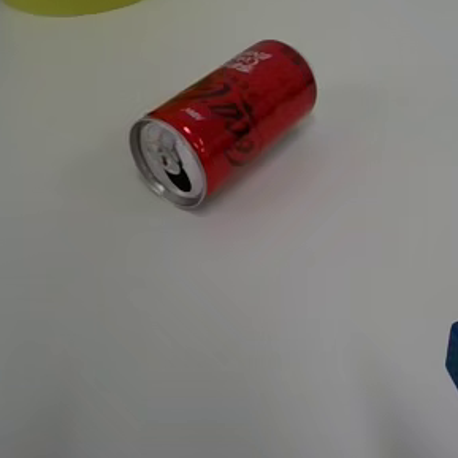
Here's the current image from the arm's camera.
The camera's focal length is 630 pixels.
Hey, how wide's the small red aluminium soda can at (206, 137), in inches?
1.9 inches

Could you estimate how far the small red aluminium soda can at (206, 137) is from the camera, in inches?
11.9 inches

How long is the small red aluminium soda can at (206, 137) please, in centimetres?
11.0 centimetres

